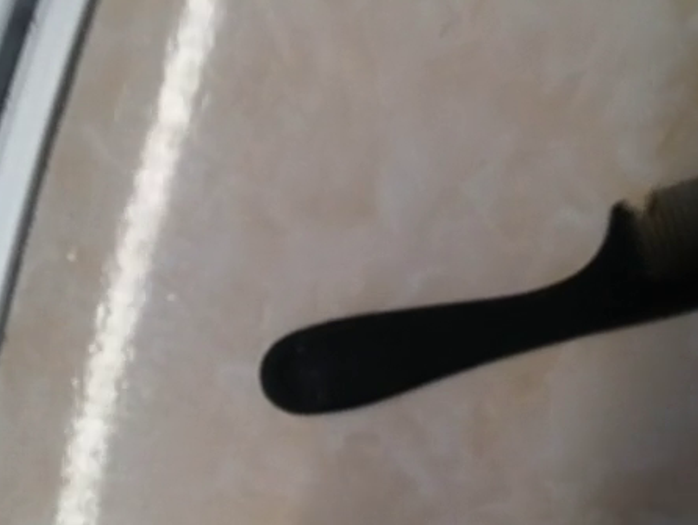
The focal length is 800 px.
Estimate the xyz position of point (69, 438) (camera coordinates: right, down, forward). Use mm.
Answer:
(-58, 36, 158)

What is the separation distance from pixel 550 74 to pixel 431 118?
0.03 meters

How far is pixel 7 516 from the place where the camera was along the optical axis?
0.512 ft

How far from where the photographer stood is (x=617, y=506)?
15.7cm

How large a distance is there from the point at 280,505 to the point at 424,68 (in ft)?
0.31

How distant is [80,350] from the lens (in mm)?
160

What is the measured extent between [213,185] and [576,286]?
0.256 feet

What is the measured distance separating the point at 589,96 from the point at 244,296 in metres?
0.09

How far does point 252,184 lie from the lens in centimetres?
16.4

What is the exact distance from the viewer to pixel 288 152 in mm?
165

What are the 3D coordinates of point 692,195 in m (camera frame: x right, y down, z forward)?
(0.074, -0.015, 0.164)

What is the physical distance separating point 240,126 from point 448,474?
0.274ft

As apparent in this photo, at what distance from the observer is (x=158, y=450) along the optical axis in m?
0.16

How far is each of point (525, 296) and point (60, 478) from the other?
0.10 metres

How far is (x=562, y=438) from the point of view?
0.16 metres

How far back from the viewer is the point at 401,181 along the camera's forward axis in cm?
16.5

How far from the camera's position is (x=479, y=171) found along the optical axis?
165 mm

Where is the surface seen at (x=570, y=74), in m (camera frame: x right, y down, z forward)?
(0.048, -0.041, 0.168)
